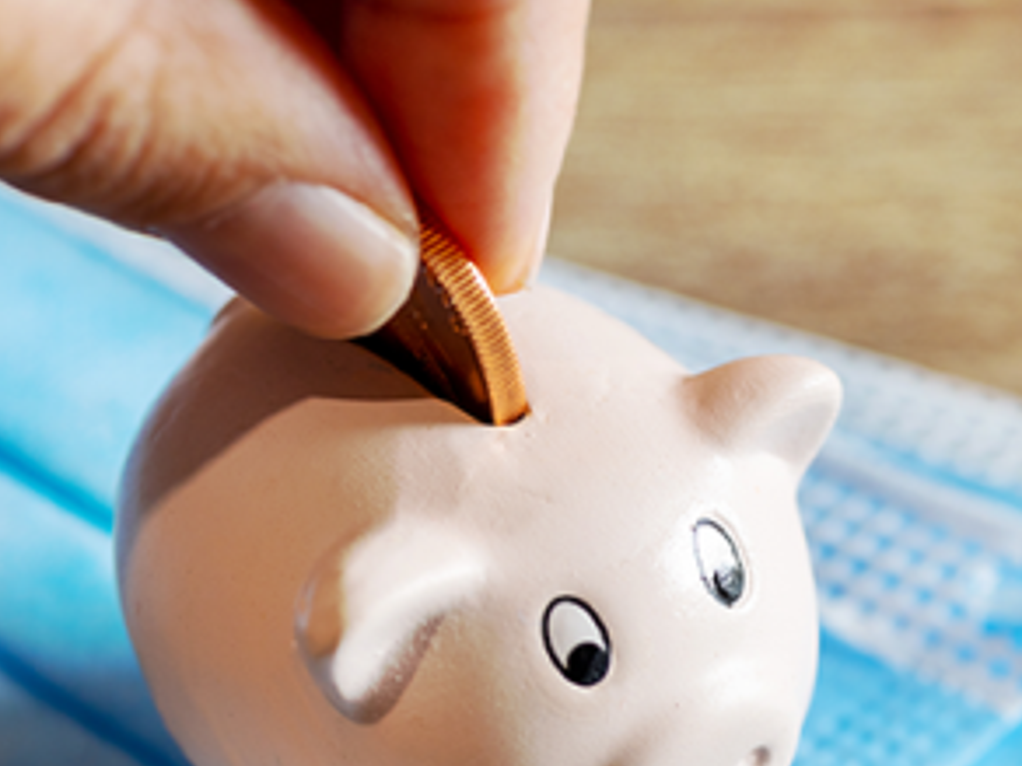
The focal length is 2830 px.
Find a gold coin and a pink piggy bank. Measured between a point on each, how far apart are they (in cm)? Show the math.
Gold coin: at (453, 337), depth: about 20.5 cm
Pink piggy bank: at (481, 613), depth: about 20.1 cm
Gap across the image: about 2.0 cm
Depth gap = 20.5 - 20.1 = 0.4 cm
Total distance = sqrt(gap across the image^2 + depth gap^2) = sqrt(2.0^2 + 0.4^2) = 2.0 cm
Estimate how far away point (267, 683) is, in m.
0.21
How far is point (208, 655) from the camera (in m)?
0.21
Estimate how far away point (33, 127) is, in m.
0.19
